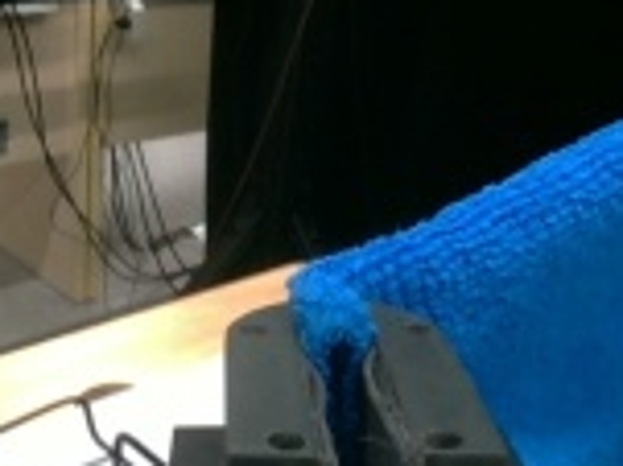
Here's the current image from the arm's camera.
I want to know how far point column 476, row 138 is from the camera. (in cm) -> About 146.5 centimeters.
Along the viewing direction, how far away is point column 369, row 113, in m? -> Point column 369, row 113 sits about 1.570 meters away.
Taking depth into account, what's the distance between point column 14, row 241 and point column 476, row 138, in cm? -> Estimated: 99.0 centimeters.
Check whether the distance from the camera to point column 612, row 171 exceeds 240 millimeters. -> No
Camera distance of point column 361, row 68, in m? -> It's about 1.530 meters away.
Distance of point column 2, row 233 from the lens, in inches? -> 74.4 inches.
